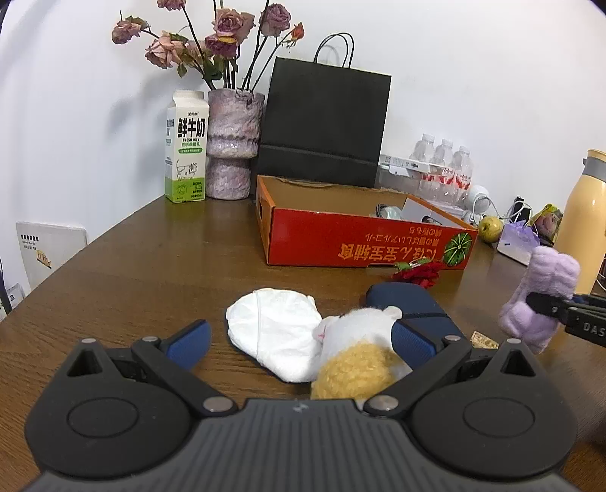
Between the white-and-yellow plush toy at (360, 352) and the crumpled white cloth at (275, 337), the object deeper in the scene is the crumpled white cloth.
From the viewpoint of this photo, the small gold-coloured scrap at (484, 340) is 22 cm away.
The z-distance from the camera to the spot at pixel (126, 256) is 30 cm.
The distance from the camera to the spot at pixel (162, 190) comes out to 68 cm.
